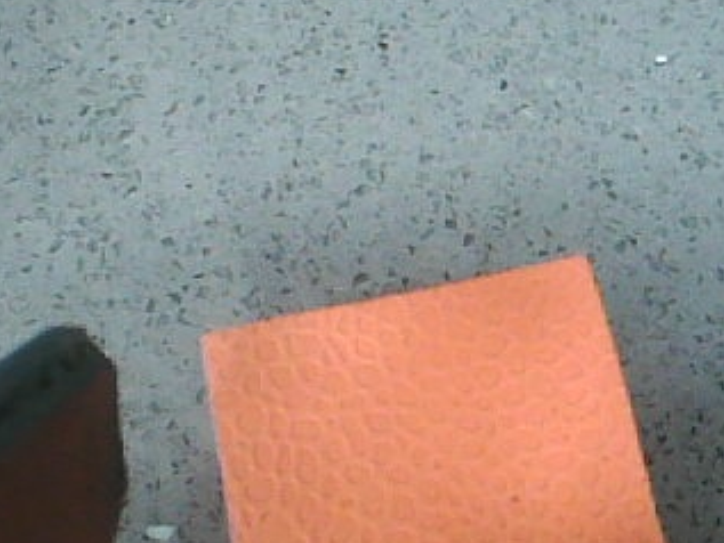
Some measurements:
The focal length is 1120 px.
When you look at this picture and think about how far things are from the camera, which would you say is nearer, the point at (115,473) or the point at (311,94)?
The point at (115,473).

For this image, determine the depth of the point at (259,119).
0.247 metres.

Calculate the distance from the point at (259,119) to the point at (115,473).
0.146 metres.

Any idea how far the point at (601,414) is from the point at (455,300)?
0.027 metres.

